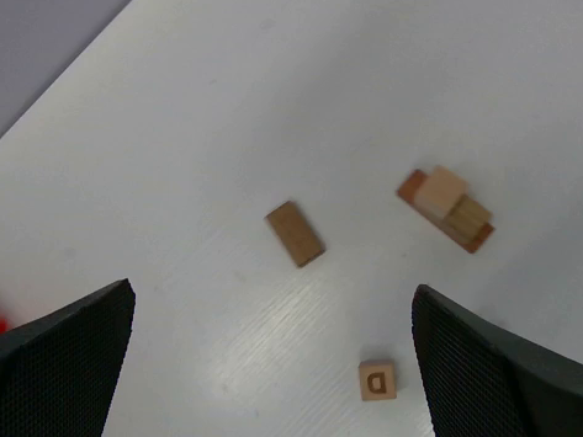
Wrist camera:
measured depth of pixel (395, 262): 18 in
dist pixel (10, 70) to pixel (114, 113): 4 in
nearest to cam (pixel (249, 398)|pixel (134, 33)): Pixel (249, 398)
pixel (10, 70) z-depth: 20 in
estimated depth of pixel (114, 113): 21 in
lens-to-pixel (504, 384) distance: 3 in
pixel (470, 376) depth (from camera): 4 in
